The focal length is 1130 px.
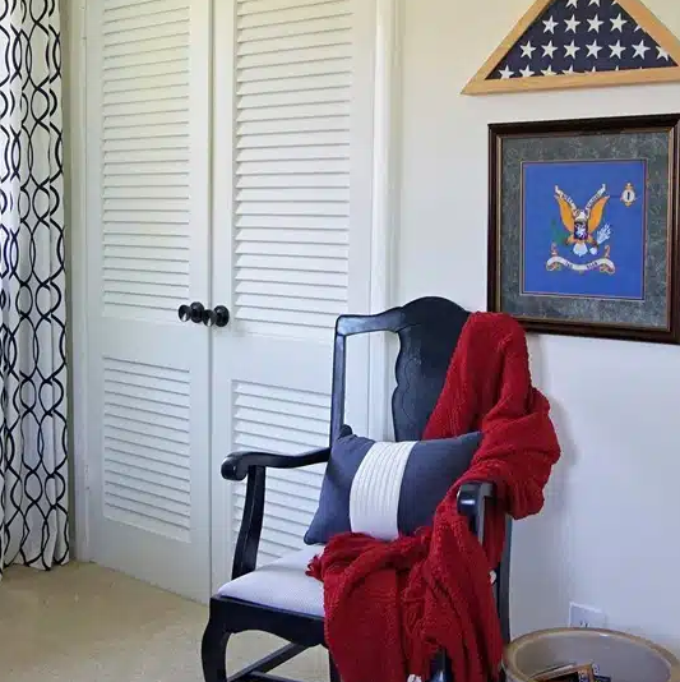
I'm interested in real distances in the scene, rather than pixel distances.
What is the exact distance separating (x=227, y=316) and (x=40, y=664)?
1.06 meters

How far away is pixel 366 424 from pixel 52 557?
1.36 metres

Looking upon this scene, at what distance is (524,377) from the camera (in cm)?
240

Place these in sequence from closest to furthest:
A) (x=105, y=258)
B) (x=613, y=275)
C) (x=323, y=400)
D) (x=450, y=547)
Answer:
1. (x=450, y=547)
2. (x=613, y=275)
3. (x=323, y=400)
4. (x=105, y=258)

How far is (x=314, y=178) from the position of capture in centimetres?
300

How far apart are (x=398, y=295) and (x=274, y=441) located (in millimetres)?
630

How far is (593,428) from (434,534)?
1.95 feet

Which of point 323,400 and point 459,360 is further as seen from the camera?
point 323,400

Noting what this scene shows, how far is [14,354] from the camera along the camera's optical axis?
11.6 feet

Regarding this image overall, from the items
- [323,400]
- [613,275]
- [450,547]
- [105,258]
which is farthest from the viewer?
[105,258]

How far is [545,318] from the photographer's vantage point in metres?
2.54

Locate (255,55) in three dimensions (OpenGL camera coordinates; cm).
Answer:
(-23, 78, -311)

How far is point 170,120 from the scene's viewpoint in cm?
336

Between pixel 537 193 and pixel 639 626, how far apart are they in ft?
3.19

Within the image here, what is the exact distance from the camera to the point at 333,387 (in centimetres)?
268

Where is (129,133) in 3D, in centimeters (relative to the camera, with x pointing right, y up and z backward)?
(-64, 63, -348)

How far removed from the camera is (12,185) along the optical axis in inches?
136

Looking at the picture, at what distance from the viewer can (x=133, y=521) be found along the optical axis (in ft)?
11.9

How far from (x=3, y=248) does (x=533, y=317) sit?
1727 millimetres

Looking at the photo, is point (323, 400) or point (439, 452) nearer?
point (439, 452)

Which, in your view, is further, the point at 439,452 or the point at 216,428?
the point at 216,428

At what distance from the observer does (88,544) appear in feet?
12.4

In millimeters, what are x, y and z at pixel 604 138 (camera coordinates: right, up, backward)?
(561, 429, -2408)
